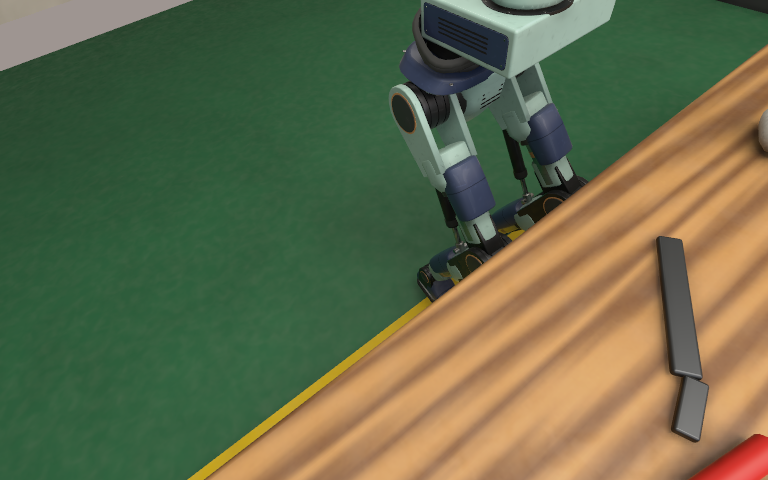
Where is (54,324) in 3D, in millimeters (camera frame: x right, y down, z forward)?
(-1169, 300, 1466)

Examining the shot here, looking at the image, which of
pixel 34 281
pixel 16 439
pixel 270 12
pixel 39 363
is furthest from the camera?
pixel 270 12

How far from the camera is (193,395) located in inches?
49.49

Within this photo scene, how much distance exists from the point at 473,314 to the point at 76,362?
1462 millimetres

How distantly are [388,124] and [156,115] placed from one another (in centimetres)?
128.3

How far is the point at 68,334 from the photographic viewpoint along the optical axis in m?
1.434

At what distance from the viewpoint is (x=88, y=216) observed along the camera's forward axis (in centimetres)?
179.5

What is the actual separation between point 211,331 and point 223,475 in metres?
1.076

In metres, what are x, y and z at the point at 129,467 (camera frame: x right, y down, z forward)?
(-0.707, 0.632, 1.148)

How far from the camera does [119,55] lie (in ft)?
8.943

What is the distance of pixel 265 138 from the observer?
201.6 cm

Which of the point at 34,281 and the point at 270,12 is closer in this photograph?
the point at 34,281

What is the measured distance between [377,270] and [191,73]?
1.881 m

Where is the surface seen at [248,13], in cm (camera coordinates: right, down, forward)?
(-96.4, -161.1, 293.8)

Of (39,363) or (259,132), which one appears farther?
(259,132)

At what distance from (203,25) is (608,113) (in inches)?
104.74

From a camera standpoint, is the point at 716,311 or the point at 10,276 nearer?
the point at 716,311

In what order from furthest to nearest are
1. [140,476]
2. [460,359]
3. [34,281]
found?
1. [34,281]
2. [140,476]
3. [460,359]

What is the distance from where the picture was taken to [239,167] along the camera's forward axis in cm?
190.0

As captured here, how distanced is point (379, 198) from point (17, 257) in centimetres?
149.6

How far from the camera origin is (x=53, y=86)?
8.370 ft

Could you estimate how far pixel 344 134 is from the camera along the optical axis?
1.975 m

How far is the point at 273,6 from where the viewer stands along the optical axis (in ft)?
9.747
